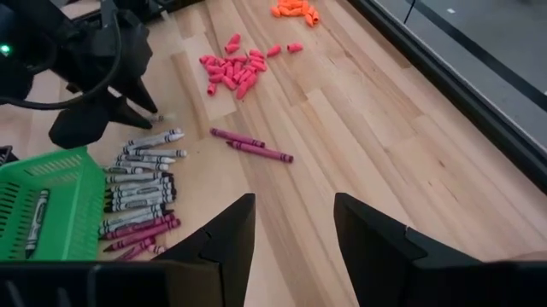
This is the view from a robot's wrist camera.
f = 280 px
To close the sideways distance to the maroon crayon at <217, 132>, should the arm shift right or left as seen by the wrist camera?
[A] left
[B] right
A
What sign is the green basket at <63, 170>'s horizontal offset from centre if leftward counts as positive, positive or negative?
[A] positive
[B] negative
A
